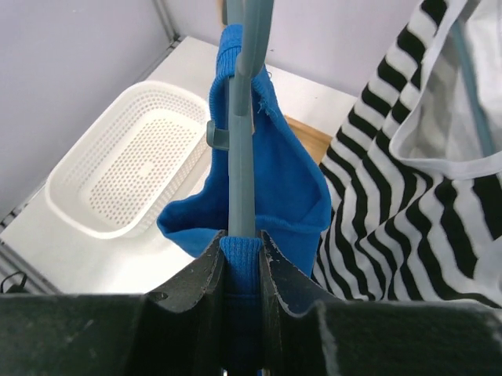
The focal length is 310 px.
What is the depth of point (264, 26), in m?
0.101
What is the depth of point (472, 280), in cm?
20.5
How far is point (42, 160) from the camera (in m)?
0.764
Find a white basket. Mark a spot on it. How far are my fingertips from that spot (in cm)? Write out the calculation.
Where the fingertips would meet: at (243, 232), depth ≈ 14.9 cm
White basket: at (110, 187), depth ≈ 68.8 cm
Forward = object depth - fingertip depth = 68.8 - 14.9 = 53.9 cm
Right of the fingertips ≈ -31.1 cm
Down from the fingertips ≈ -2.7 cm
Distance = sqrt(forward^2 + right^2 + down^2) = sqrt(53.9^2 + (-31.1)^2 + (-2.7)^2) = 62.3 cm
